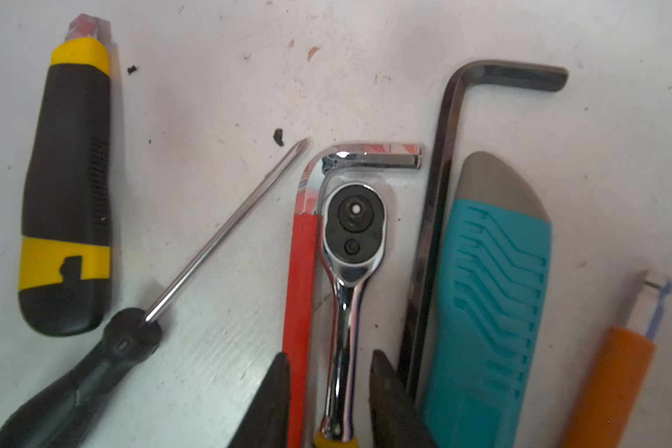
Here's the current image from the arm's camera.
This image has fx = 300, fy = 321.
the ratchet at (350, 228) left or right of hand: right
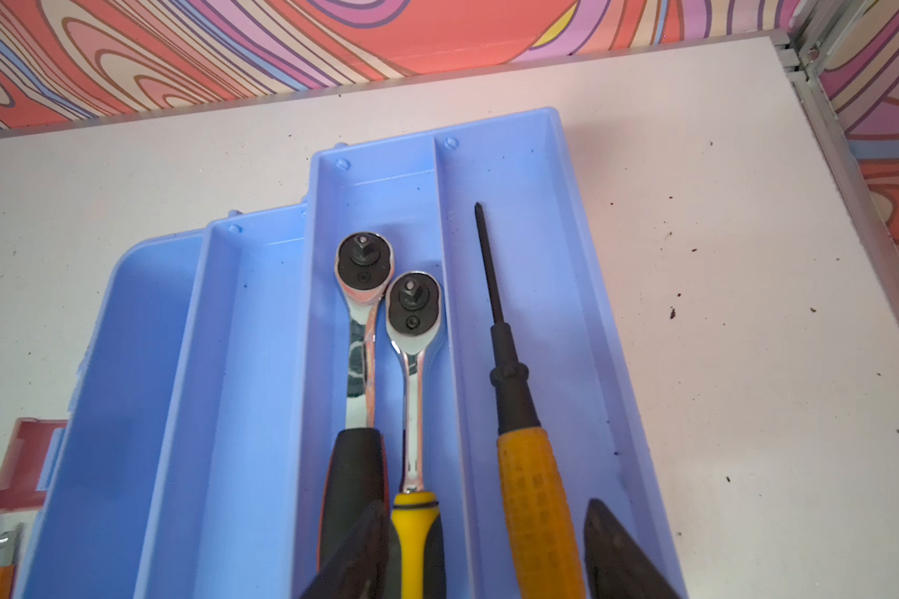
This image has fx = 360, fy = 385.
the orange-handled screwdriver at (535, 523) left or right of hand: right
